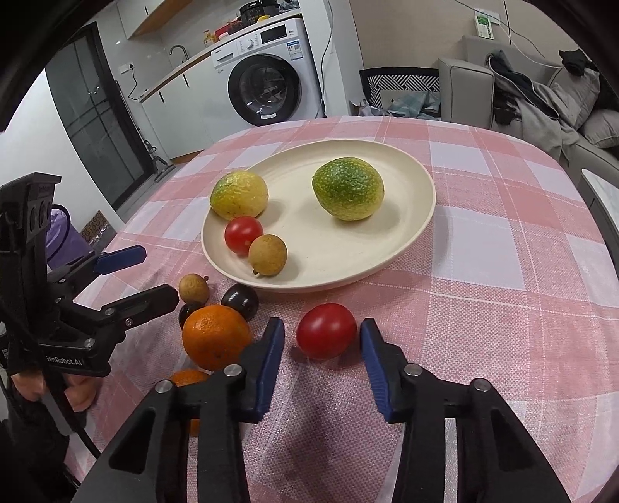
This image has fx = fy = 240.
How far apart, point to point, are the loose tomato near (326, 330) and the desk near (503, 309)? 112 millimeters
How far would I have to move to get from the spot at pixel (498, 352) to the spot at pixel (299, 288) in a straight line? 121 millimeters
Ranking the spot at pixel (299, 288) and the spot at pixel (210, 174) by distance from the camera, which comes out farther? the spot at pixel (210, 174)
I need to know which of the spot at pixel (409, 84) and the loose tomato near (326, 330) is farther from the camera. the spot at pixel (409, 84)
